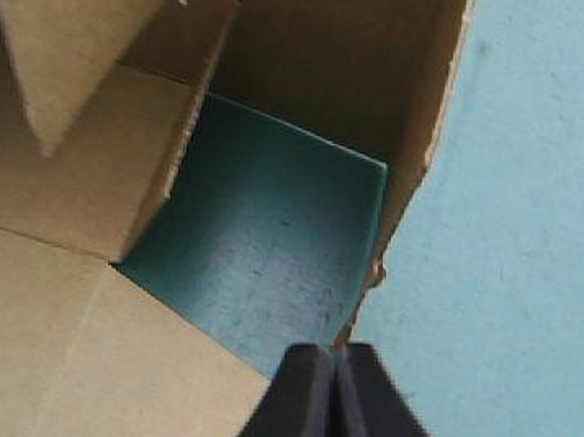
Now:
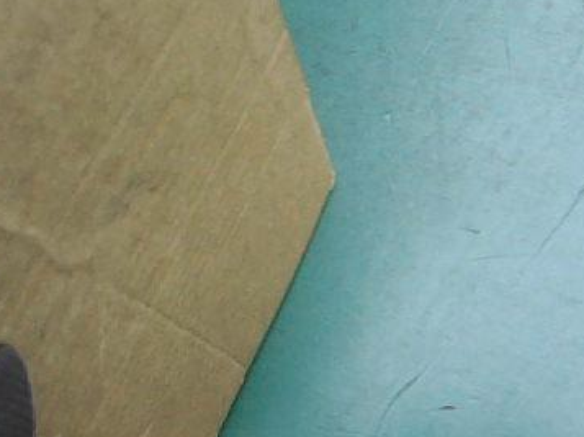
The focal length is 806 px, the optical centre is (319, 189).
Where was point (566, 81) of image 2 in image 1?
hidden
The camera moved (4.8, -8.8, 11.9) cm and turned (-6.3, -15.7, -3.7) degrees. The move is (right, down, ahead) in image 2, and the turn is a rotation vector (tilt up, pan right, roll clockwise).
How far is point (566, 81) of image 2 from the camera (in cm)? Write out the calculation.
In image 1: hidden, so can't triangulate
Depth by eye ≈ 27.3 cm
